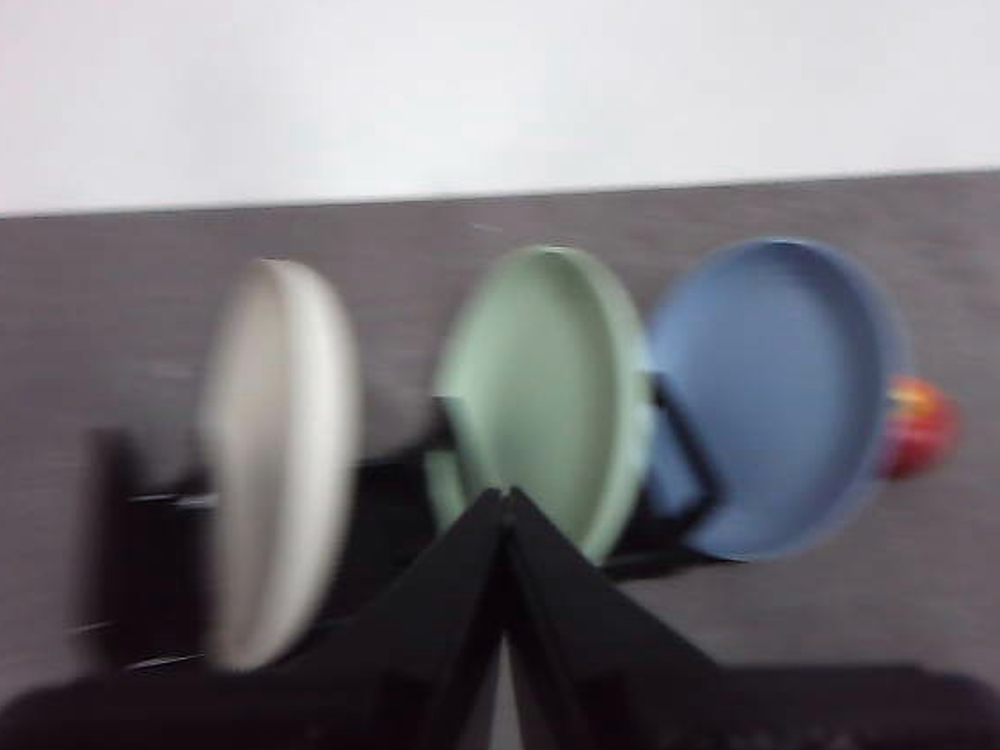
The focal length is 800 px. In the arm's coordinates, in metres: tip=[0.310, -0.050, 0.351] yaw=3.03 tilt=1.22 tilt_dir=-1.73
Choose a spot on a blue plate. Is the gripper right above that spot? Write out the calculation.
Blue plate: pixel (775, 342)
Where the gripper would land: below the picture
Error right in the picture ≈ 0.210 m
Error up in the picture ≈ 0.330 m
Picture right, in the arm's axes = (cos(yaw), sin(yaw)) = (cos(3.03), sin(3.03)) = (-0.994, 0.111)
Picture up, in the arm's axes = (-sin(yaw), cos(yaw)) = (-0.111, -0.994)
Move = error right * picture right + error up * picture up = 0.210 * (-0.994, 0.111) + 0.330 * (-0.111, -0.994) = (-0.245, -0.305) m
Goal = tip + move = (0.310, -0.050) + (-0.245, -0.305) = (0.065, -0.355) m
Distance to move = sqrt((-0.245)^2 + (-0.305)^2) = 0.391 m
Lined up (within 0.02 m)? 0.391 >= 0.02, so no
